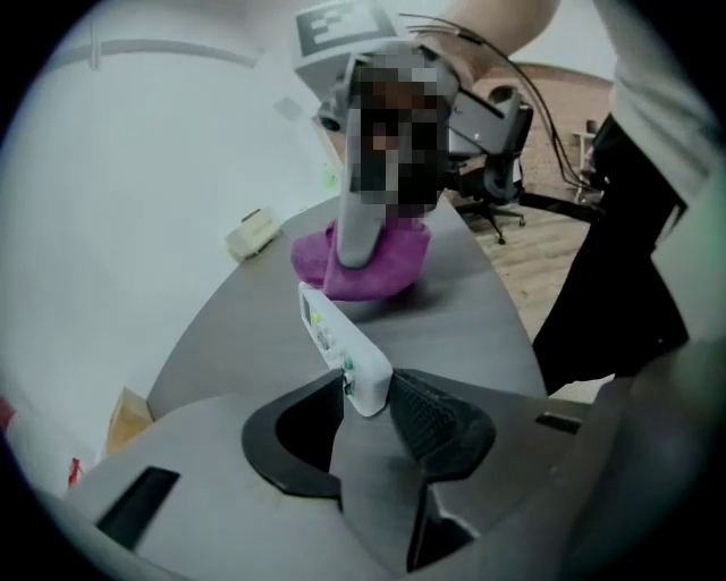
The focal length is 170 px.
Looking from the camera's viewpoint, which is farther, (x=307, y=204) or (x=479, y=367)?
(x=307, y=204)

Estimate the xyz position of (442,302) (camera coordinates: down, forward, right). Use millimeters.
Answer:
(13, 141, 67)

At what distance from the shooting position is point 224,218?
1.943ft

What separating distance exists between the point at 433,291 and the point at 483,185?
4.327ft

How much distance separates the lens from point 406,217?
11.3cm

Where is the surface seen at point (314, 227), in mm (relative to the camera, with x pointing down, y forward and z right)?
(-187, 504, -158)

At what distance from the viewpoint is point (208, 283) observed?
515 millimetres

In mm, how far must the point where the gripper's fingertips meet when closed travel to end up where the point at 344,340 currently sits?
31

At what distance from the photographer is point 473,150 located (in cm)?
8.0

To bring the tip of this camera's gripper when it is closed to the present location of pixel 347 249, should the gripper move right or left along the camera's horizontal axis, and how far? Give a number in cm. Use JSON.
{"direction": "left", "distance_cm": 2.0}

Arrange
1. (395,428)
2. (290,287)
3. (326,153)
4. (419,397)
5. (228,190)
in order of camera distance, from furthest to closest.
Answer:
(326,153)
(228,190)
(290,287)
(395,428)
(419,397)

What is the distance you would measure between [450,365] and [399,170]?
12.5cm

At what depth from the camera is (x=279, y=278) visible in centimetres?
32.1

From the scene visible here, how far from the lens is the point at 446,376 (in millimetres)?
99

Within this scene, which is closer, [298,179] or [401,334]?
[401,334]

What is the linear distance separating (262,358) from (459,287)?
225 mm

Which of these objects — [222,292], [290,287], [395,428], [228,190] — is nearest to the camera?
[395,428]

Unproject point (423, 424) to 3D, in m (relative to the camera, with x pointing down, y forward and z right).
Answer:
(0.059, 0.060, 0.025)

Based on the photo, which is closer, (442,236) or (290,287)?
(442,236)

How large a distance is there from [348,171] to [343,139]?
1834 mm

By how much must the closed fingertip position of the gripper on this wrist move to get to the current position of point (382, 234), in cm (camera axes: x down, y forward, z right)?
(-9.0, 0.6, 0.4)

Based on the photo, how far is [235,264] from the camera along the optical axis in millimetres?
633

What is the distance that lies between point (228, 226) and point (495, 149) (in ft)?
2.911

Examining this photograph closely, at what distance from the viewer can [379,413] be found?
0.097 m

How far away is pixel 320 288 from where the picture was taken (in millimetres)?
146

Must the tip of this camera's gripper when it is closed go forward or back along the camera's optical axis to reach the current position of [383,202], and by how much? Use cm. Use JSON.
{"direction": "back", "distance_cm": 2.0}

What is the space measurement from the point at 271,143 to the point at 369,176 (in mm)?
1360
